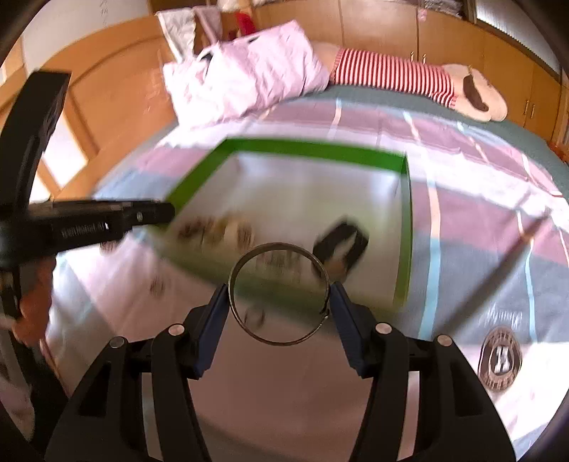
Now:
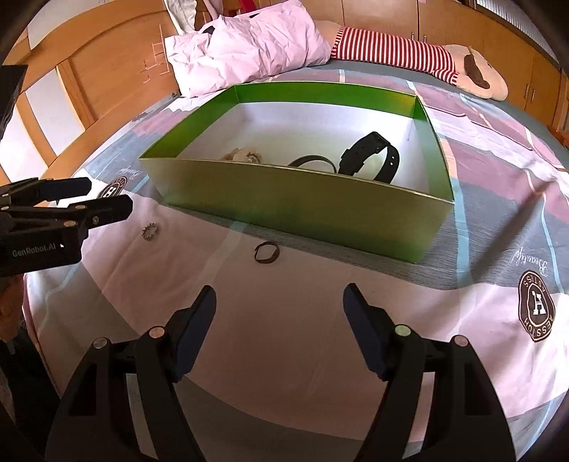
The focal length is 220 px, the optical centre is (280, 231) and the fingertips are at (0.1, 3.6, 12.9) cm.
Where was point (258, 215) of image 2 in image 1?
[246, 283]
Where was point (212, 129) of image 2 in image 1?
[208, 186]
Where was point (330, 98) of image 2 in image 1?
[320, 155]
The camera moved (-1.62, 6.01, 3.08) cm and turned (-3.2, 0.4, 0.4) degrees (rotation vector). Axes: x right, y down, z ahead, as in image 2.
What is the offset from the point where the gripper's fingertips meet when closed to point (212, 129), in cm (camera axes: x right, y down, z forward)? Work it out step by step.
In image 1: (208, 186)
Lens distortion: too large to triangulate
Depth ≈ 27.7 cm
Right of the camera ≈ -9.7 cm
Down from the camera ≈ -14.6 cm
Offset = (right, down, depth) - fingertips = (-9.7, -14.6, 27.7) - (0.1, 3.6, 12.9) = (-9.8, -18.2, 14.8) cm
Between the fingers? no
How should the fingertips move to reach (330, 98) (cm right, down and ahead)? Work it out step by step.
In image 1: (320, 155)
Lens distortion: too large to triangulate
Depth ≈ 25.4 cm
Right of the camera ≈ 6.8 cm
Down from the camera ≈ -18.2 cm
Offset = (right, down, depth) - fingertips = (6.8, -18.2, 25.4) - (0.1, 3.6, 12.9) = (6.7, -21.8, 12.5) cm
Between the fingers? no
